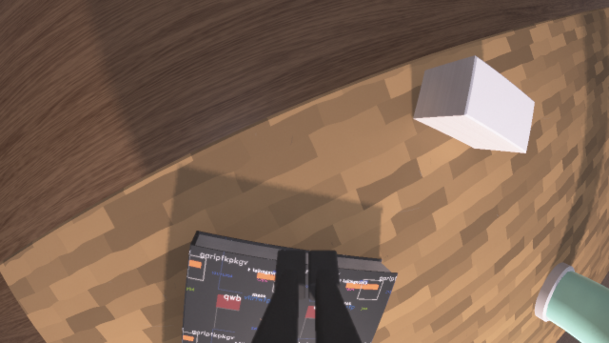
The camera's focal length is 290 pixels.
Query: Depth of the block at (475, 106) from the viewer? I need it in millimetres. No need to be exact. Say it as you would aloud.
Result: One hundred forty-nine millimetres
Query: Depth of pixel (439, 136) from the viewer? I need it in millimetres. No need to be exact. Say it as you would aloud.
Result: Two hundred twelve millimetres
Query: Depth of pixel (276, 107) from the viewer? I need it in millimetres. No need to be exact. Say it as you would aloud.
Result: Nine hundred thirty-six millimetres
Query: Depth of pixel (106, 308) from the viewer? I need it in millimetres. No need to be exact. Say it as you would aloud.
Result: One hundred seventy-three millimetres
